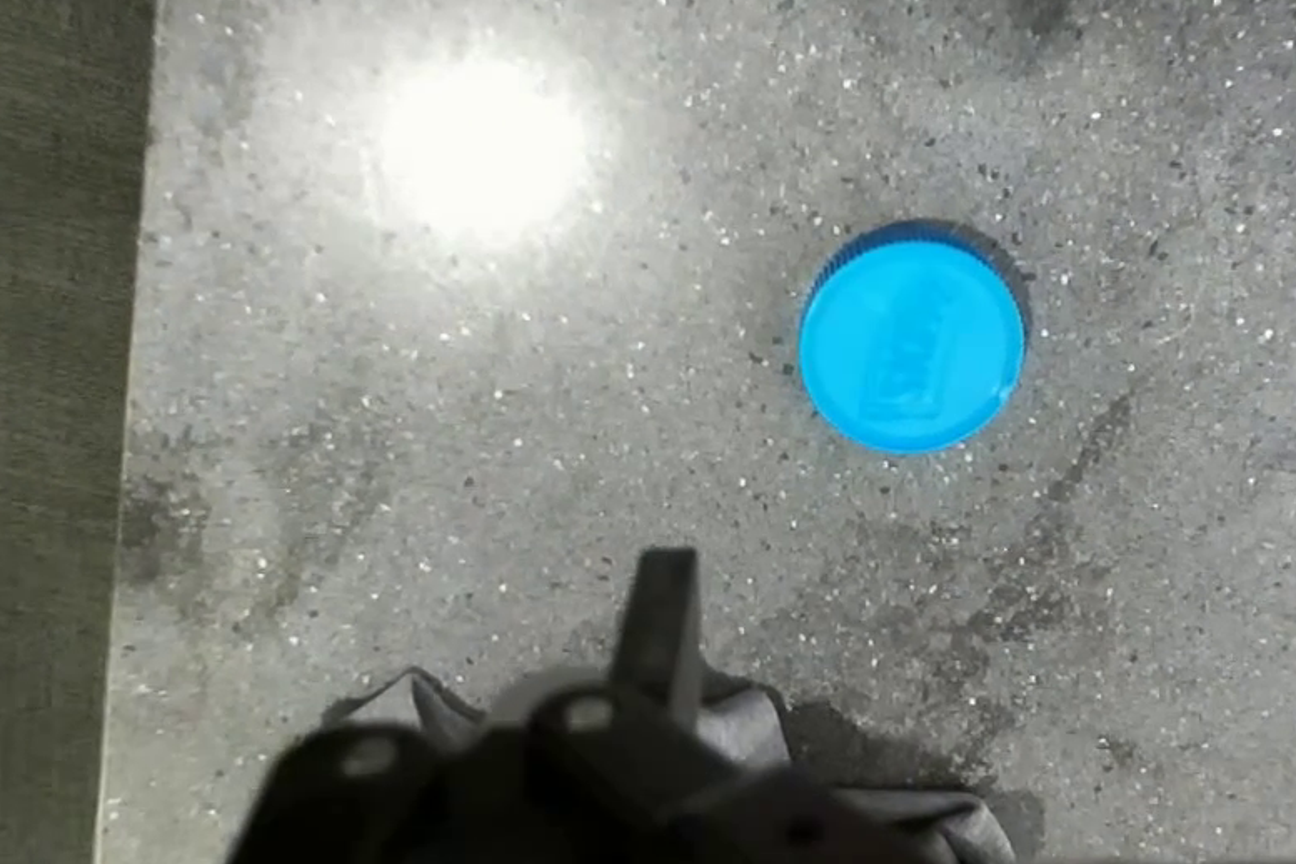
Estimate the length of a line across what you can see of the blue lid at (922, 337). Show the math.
Real size ≈ 7.3 cm
Opposite edges: (798, 337), (1026, 337)
Size in the image = 1026 - 798 = 228 px
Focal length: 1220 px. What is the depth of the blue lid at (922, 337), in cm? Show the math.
Depth = focal length × real size / size in the image = 1220 × 7.3 / 228 = 39.1 cm
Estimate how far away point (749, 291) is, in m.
0.399
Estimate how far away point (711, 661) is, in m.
0.458
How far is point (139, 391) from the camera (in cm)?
41.1
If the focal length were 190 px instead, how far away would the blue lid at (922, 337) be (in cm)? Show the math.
Depth = focal length × real size / size in the image = 190 × 7.3 / 228 = 6.1 cm
